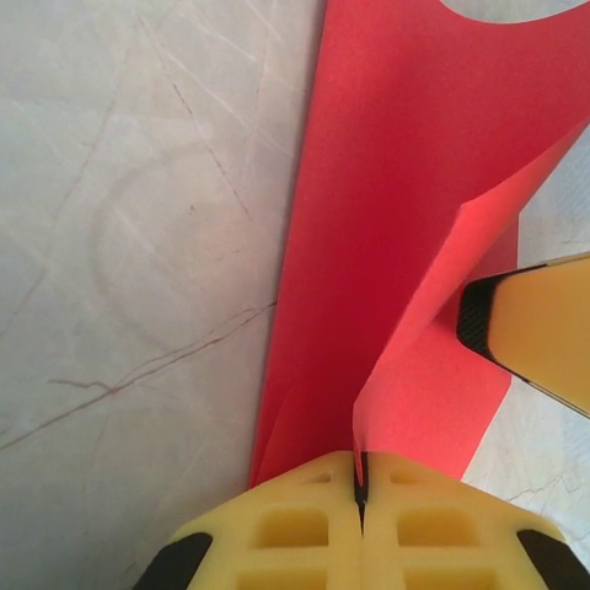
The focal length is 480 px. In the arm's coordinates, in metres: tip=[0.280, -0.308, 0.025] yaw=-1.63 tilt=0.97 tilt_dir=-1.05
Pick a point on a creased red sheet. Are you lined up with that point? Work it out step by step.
Creased red sheet: at (445, 113)
Going straight down, the gripper lands at: (330, 470)
Gap right in the picture ≈ 0.013 m
Gap up in the picture ≈ 0.072 m
Picture right, in the arm's axes = (cos(yaw), sin(yaw)) = (cos(-1.63), sin(-1.63)) = (-0.059, -0.998)
Picture up, in the arm's axes = (-sin(yaw), cos(yaw)) = (0.998, -0.059)
Move = gap right × picture right + gap up × picture up = 0.013 × (-0.059, -0.998) + 0.072 × (0.998, -0.059) = (0.071, -0.017) m
Goal = tip + move = (0.280, -0.308) + (0.071, -0.017) = (0.351, -0.325) m
Length of the move = √(0.071² + (-0.017)²) = 0.073 m
Lined up (within 0.02 m)? 0.073 ≥ 0.02, so no
